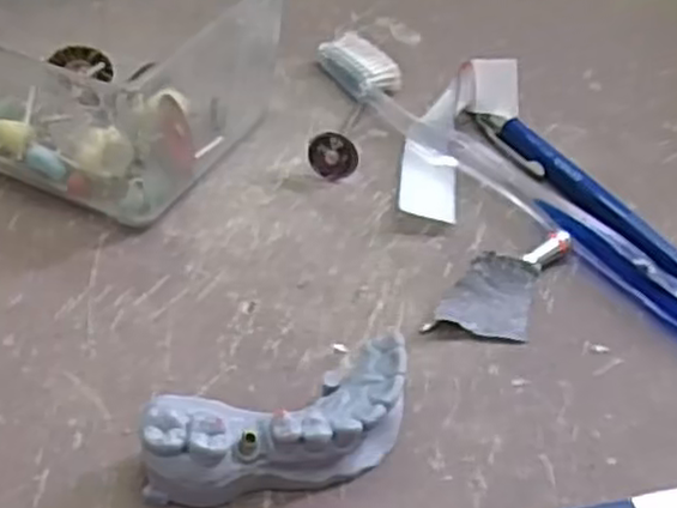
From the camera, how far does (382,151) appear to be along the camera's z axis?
316 mm

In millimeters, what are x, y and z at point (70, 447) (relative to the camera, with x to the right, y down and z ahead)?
(-71, 51, 223)

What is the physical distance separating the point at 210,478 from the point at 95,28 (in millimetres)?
204

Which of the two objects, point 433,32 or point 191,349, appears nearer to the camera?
point 191,349

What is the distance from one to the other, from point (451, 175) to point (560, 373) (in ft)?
0.295

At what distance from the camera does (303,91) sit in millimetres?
344

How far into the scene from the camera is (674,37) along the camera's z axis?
1.250ft

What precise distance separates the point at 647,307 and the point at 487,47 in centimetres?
15.7

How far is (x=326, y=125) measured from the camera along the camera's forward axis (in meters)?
0.330

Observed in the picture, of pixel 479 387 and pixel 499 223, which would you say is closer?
pixel 479 387

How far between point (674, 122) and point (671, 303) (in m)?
0.108

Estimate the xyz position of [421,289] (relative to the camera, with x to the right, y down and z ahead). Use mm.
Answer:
(26, 11, 268)

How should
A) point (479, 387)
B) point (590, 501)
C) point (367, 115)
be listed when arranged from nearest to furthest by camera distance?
1. point (590, 501)
2. point (479, 387)
3. point (367, 115)

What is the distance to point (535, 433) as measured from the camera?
0.234m

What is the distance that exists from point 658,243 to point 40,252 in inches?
7.85

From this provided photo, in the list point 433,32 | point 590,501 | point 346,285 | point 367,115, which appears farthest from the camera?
point 433,32

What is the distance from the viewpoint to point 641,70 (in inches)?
14.33

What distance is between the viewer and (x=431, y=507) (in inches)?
8.51

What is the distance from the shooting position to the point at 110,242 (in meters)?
0.279

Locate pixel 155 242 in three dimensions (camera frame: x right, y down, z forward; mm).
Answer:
(-60, -4, 279)

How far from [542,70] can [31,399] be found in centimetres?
24.2

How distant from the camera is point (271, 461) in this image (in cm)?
21.2

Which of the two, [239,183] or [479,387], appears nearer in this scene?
[479,387]
